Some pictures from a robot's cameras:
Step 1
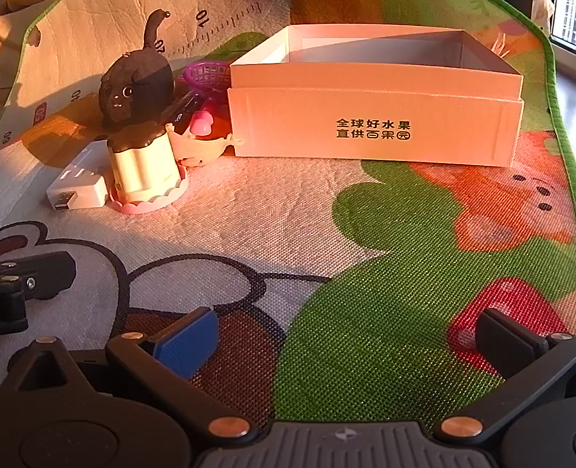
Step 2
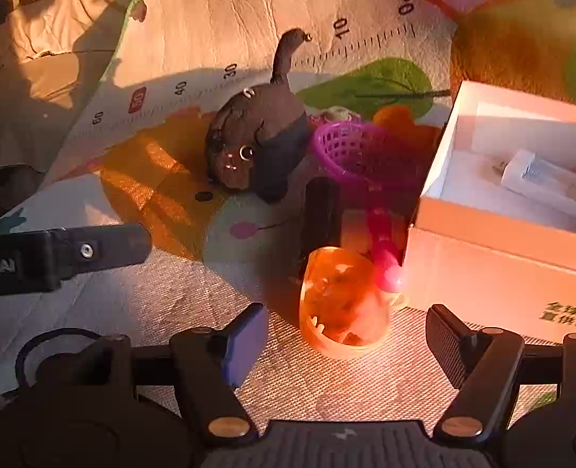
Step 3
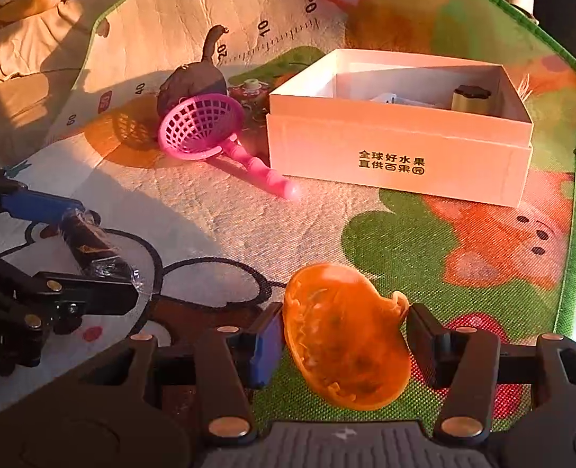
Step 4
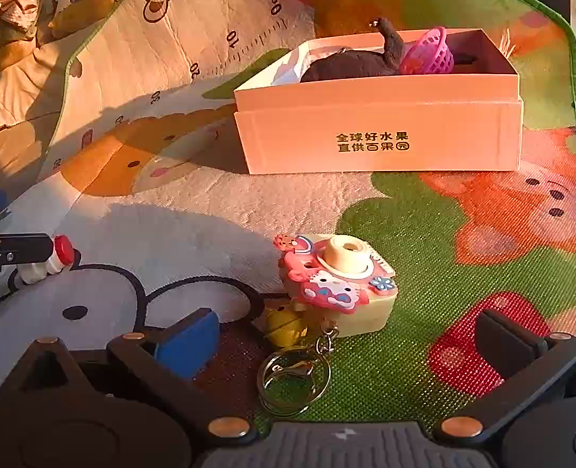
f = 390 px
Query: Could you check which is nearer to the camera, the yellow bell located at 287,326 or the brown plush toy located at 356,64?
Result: yellow bell
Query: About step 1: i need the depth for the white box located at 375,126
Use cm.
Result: 24.8
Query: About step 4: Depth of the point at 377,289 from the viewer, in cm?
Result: 14.1
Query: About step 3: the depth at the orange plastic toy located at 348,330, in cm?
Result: 13.1
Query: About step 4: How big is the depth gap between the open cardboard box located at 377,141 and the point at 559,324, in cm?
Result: 11.6
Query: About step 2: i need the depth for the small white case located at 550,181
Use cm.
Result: 25.8
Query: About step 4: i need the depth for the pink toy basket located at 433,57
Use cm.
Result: 28.6
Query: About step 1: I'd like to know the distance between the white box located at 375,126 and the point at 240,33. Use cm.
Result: 41.3
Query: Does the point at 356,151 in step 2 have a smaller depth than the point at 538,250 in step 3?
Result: No
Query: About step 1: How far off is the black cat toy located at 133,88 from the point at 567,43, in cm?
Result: 369.4
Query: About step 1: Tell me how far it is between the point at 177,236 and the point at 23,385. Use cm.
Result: 15.2
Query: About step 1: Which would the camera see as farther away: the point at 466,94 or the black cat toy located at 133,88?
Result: black cat toy located at 133,88
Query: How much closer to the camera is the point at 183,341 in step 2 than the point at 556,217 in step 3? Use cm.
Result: 15.9
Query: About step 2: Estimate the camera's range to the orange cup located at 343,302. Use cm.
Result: 18.3
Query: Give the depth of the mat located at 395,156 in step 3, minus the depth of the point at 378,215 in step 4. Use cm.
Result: 4.4
